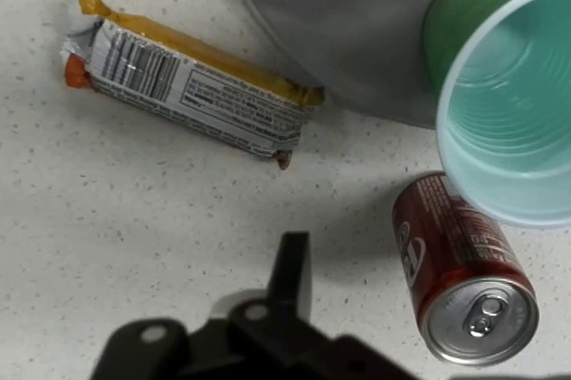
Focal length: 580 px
Query: To set a cup at the far right of the pair in the image, next to which object should it go, the wrapped bar at <193, 87> or the green cup at <563, 105>? Answer in JSON.
Result: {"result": "the green cup"}
Query: In a left-right mirrored copy of this photo, which side shows the wrapped bar at <193, 87>, right or left? Answer in JSON.
Result: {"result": "right"}
